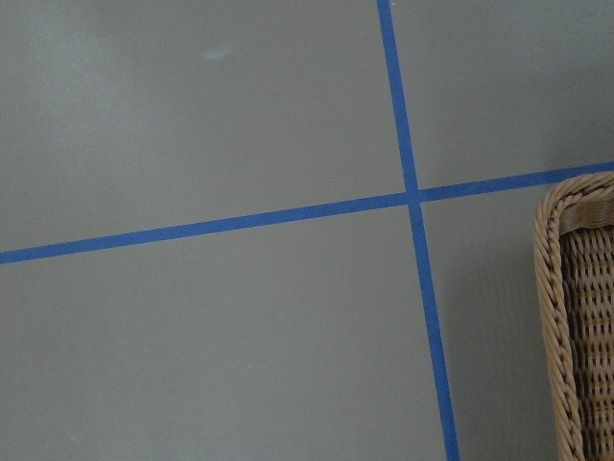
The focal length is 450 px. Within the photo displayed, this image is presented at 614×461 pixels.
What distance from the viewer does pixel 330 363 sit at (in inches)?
14.02

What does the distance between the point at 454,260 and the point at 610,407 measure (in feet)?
0.497

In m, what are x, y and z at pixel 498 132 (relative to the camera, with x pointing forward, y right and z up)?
(0.355, 0.153, 0.080)

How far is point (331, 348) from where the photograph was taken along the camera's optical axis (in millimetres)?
357

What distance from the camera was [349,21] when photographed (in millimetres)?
369

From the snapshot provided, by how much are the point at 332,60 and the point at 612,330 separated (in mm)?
299

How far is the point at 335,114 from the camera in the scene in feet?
1.202

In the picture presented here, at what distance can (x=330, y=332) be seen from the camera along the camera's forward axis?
357 millimetres

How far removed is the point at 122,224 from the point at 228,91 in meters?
0.143

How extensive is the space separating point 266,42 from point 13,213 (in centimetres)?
26.2

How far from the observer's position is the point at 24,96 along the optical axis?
0.389 metres

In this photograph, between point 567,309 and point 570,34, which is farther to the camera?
point 570,34

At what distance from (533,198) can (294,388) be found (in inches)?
9.55

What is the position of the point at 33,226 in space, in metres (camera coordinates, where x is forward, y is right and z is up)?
(0.382, -0.235, 0.005)

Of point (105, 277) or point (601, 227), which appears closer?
point (601, 227)

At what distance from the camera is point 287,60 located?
37.2 centimetres

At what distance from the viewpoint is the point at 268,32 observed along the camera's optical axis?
14.73 inches

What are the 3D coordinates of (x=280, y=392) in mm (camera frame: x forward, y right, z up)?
(358, -21, -128)

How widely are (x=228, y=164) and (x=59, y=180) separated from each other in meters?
0.148

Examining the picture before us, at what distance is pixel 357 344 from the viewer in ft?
1.165
